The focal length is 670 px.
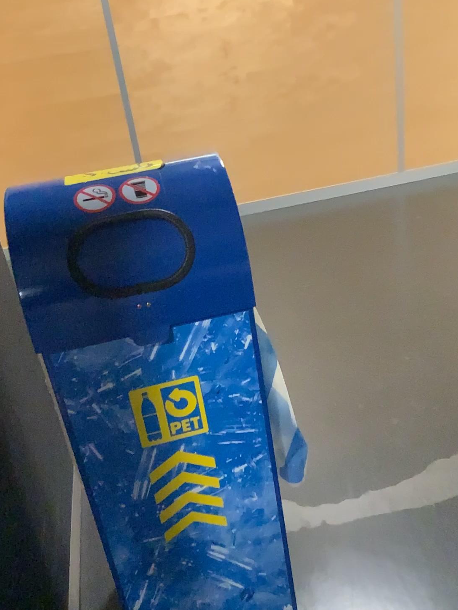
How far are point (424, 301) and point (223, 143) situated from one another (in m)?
1.74

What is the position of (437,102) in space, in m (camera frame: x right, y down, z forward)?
(1.30, -1.26, 4.17)

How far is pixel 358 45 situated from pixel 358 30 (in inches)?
3.3

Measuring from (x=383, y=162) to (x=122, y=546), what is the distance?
3.44m

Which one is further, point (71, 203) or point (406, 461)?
point (406, 461)

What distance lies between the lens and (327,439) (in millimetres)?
2124

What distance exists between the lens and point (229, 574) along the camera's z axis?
1428 mm

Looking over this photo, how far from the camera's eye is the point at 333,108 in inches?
160

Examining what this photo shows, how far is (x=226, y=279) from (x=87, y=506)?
673 millimetres

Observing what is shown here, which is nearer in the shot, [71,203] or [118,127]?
[71,203]

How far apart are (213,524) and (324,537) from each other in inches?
20.9

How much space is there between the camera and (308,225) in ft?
12.8

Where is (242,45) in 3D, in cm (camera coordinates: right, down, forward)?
(7, -147, 382)

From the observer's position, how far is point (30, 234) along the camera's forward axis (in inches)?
42.7

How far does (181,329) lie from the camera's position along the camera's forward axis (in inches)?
45.9

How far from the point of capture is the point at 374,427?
2161mm

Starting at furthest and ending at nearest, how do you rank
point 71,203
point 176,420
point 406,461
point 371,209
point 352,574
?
point 371,209 → point 406,461 → point 352,574 → point 176,420 → point 71,203

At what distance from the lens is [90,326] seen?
3.68 feet

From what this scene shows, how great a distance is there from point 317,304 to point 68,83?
1916mm

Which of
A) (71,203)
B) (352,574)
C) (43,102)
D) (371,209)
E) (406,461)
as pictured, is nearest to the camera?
(71,203)

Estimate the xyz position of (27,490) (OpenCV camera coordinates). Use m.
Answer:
(-0.41, 0.38, 1.39)

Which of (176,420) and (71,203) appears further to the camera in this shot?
(176,420)

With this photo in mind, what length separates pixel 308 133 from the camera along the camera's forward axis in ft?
13.5
